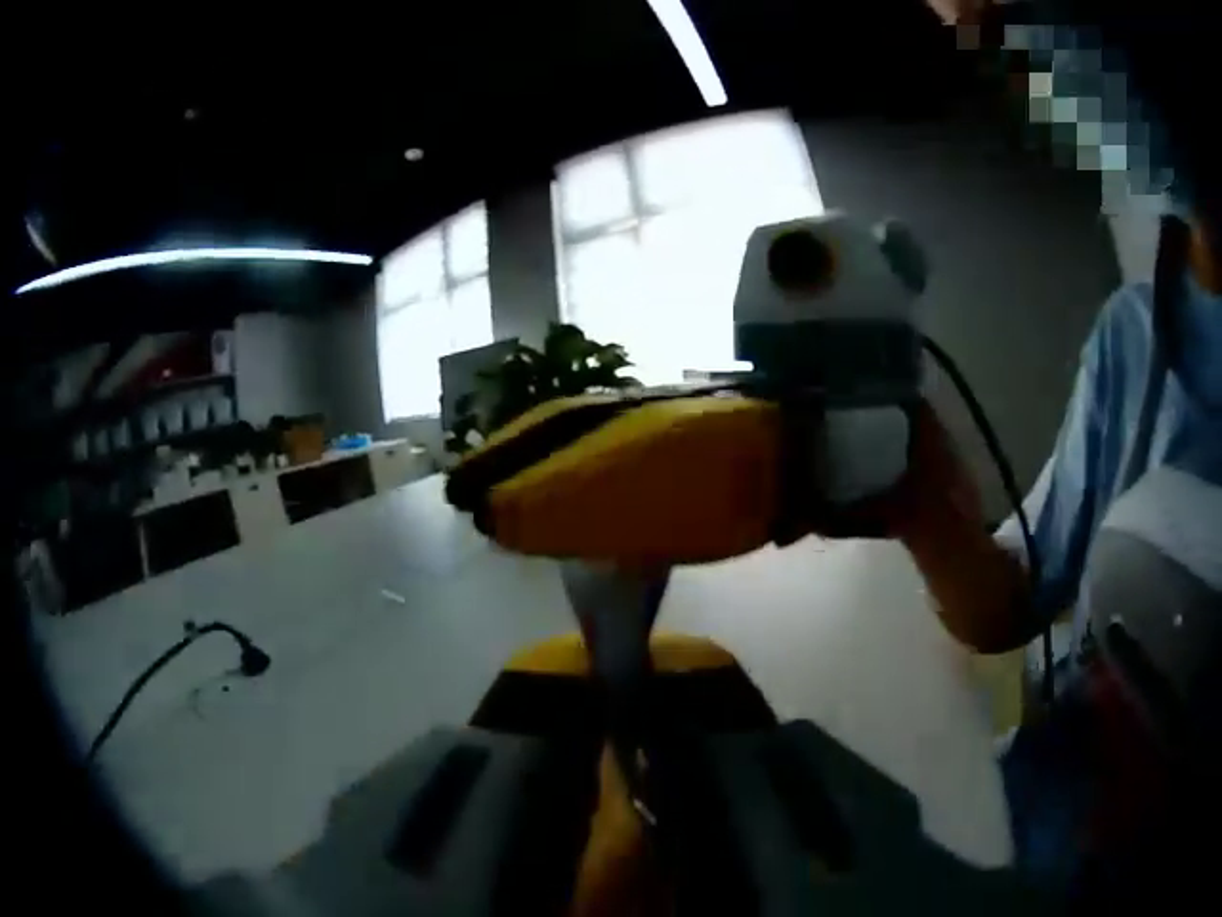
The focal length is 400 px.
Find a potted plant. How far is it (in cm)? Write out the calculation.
Location: (554, 363)
Opposite edges: (456, 409), (618, 345)
Apparent size = √((618 - 456)² + (409 - 345)²) = 174 px
Actual size ≈ 35.9 cm
Distance from the camera = focal length × actual size / apparent size = 400 × 35.9 / 174 = 82.5 cm
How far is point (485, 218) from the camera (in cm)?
266.2
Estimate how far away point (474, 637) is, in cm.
33.5
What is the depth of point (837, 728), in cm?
18.3
